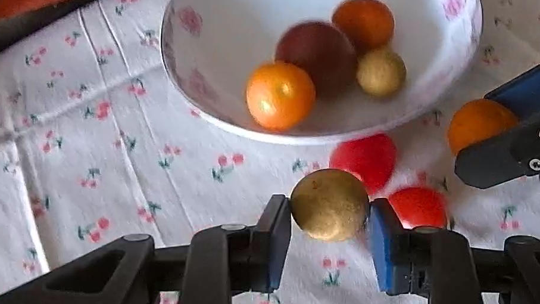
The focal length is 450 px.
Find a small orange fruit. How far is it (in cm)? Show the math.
Position in the image: (278, 95)
Opposite edges: (246, 96), (315, 96)
Size in pixels = 315 - 246 = 69 px
Physical size ≈ 3.0 cm
Depth = focal length * physical size / size in pixels = 450 * 3.0 / 69 = 19.6 cm
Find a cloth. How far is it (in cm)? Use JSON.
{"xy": [66, 146], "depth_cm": 22.9}
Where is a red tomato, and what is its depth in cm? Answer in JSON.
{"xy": [368, 159], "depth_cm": 19.5}
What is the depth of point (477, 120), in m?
0.17
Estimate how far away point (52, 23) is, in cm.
28.4
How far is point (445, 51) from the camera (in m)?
0.23
